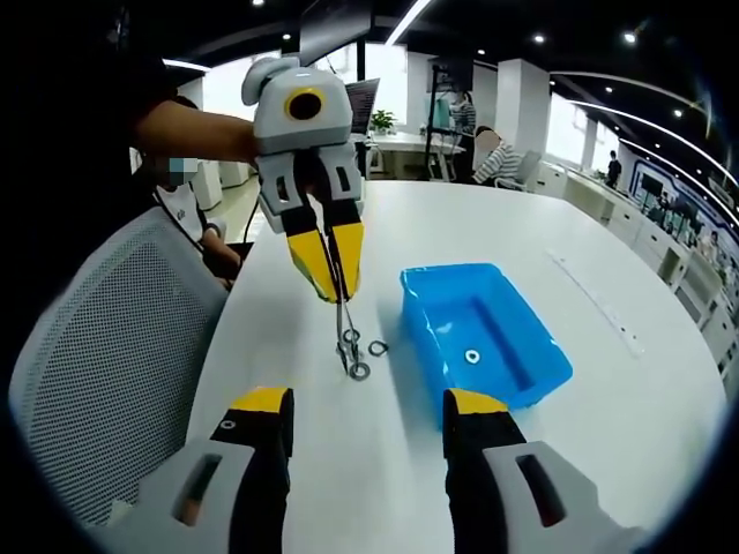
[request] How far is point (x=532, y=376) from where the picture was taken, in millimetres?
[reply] 190 mm
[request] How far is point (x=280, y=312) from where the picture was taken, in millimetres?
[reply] 274 mm
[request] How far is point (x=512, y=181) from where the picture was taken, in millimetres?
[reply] 1797 mm
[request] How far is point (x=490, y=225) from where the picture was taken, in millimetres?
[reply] 491 mm
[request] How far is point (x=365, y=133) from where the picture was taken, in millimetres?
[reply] 732 mm
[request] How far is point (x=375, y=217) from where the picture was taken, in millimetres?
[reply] 493 mm
